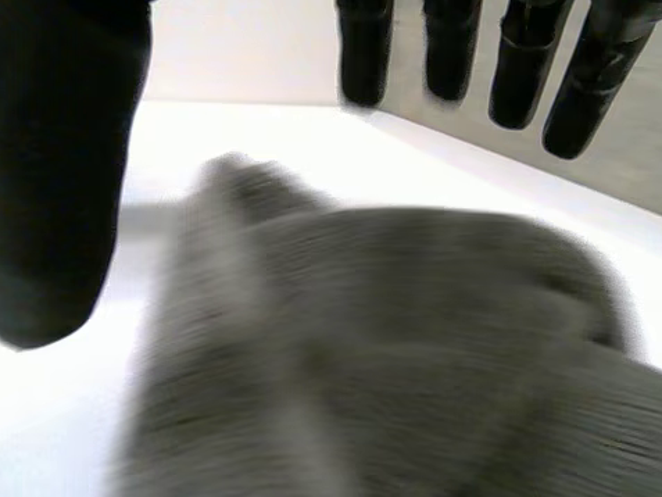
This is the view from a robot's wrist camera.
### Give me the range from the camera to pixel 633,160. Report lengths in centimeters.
62.0 cm

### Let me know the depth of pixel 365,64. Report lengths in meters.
0.159 m

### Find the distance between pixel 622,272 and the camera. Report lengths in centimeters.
44.0 cm

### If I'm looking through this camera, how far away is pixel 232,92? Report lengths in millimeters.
748 mm

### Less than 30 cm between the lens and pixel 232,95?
no

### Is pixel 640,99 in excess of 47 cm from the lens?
yes

